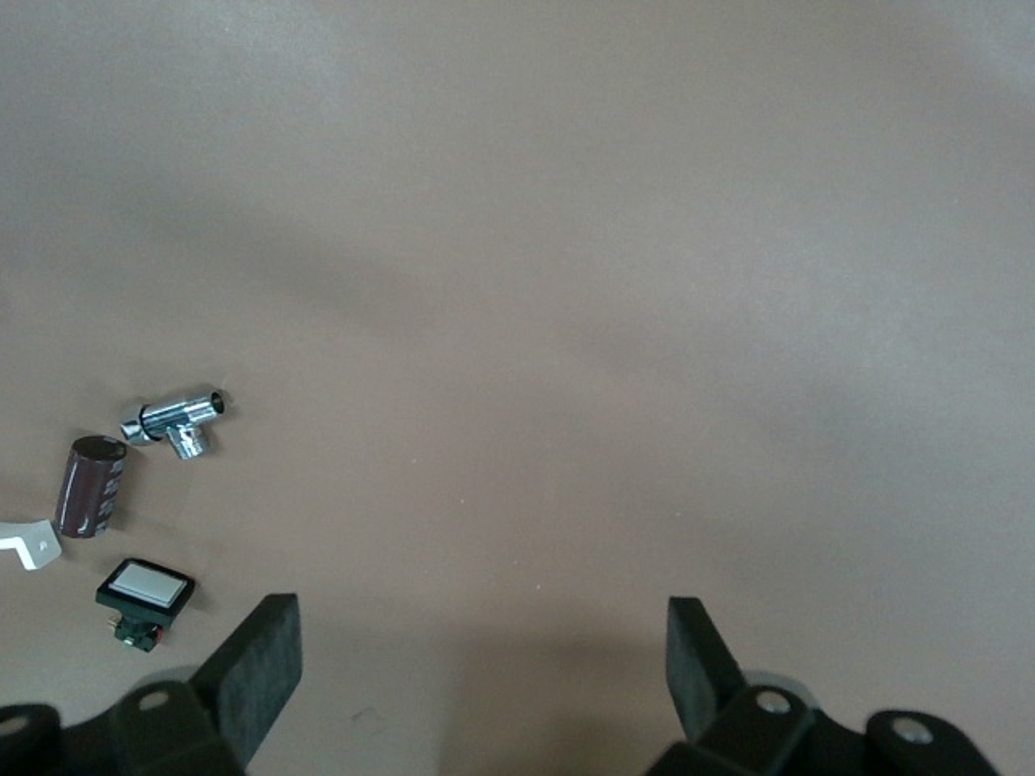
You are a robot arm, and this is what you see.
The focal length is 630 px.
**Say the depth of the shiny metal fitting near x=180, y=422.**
about 384 mm

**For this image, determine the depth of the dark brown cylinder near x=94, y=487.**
about 392 mm

